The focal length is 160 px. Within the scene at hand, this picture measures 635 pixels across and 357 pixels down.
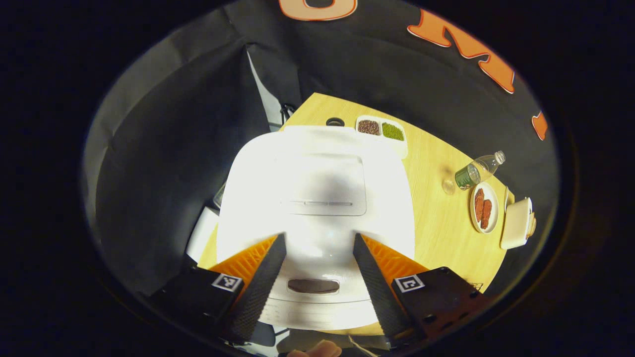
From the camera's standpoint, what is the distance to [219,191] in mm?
852

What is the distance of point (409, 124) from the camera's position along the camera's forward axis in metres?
0.46

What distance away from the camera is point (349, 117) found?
479 mm

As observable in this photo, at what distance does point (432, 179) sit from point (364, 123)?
28.2 cm

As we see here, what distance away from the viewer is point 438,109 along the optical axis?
1.170ft

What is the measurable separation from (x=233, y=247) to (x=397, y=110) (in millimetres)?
631

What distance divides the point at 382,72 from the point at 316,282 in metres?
0.60

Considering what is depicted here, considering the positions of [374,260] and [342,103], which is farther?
[342,103]

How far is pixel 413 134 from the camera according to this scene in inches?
17.36

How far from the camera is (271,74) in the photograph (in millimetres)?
620

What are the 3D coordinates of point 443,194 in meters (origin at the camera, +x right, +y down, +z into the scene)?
(0.356, 0.046, 0.346)

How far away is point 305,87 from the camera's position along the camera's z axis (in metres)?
0.65

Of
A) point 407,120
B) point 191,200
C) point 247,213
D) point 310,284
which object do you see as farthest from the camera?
point 191,200

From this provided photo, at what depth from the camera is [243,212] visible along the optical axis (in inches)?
5.90

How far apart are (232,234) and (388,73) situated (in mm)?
587

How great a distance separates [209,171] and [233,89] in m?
0.49

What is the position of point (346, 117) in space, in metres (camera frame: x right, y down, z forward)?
(0.094, -0.234, 0.478)

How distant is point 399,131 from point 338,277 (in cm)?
48.4

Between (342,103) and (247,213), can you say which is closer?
(247,213)

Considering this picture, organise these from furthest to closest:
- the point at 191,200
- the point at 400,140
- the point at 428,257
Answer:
the point at 191,200 → the point at 400,140 → the point at 428,257

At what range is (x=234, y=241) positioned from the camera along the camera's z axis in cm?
13.4

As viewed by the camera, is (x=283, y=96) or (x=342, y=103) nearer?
(x=342, y=103)

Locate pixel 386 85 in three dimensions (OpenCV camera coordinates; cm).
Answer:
(23.0, -36.2, 40.3)
